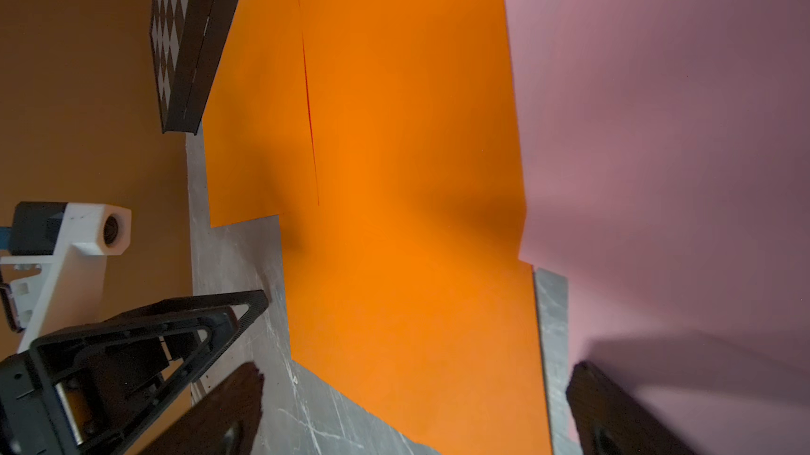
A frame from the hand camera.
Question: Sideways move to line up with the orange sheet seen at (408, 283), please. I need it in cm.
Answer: left: 0.5

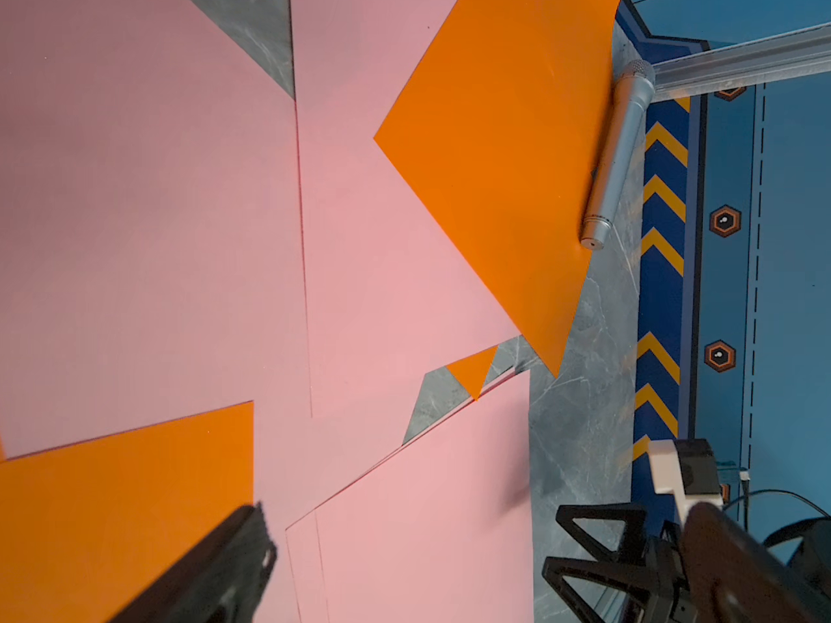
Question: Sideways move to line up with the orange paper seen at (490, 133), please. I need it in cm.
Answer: right: 0.8

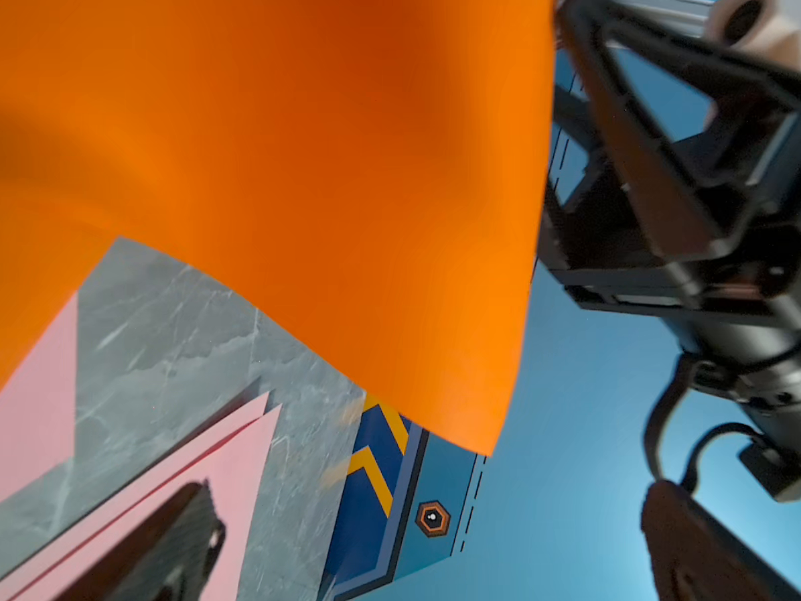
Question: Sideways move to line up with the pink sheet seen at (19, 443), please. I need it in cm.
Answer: left: 11.2

